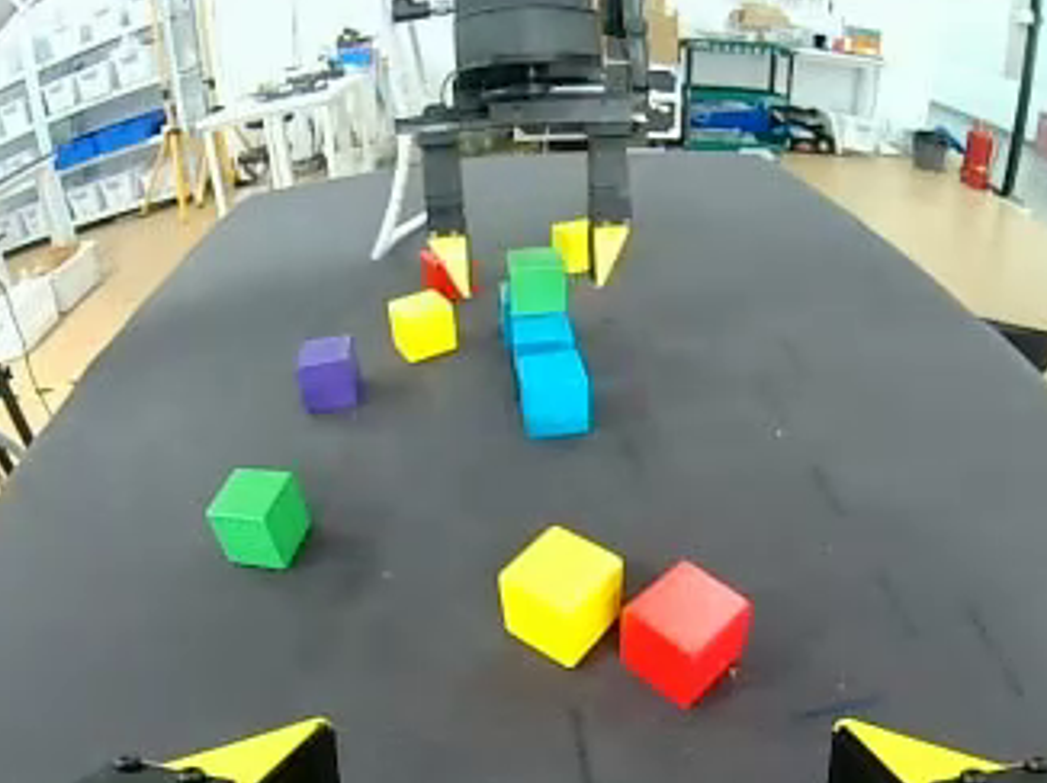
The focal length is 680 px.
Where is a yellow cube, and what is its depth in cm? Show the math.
Pixel: (563, 588)
Edge pixels: (530, 647), (589, 540)
Size in the image = sqrt((589 - 530)**2 + (647 - 540)**2) = 122 px
True size ~ 4.2 cm
Depth = focal length * true size / size in the image = 680 * 4.2 / 122 = 23.4 cm
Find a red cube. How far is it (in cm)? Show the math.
Pixel: (685, 627)
Edge pixels: (646, 681), (717, 582)
Size in the image = sqrt((717 - 646)**2 + (681 - 582)**2) = 122 px
True size ~ 4.0 cm
Depth = focal length * true size / size in the image = 680 * 4.0 / 122 = 22.3 cm
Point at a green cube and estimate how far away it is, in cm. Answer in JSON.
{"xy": [255, 515], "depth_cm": 24.0}
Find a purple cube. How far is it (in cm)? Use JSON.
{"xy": [325, 364], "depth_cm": 32.8}
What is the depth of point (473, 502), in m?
0.292
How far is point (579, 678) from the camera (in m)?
0.225
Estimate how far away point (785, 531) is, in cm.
28.0
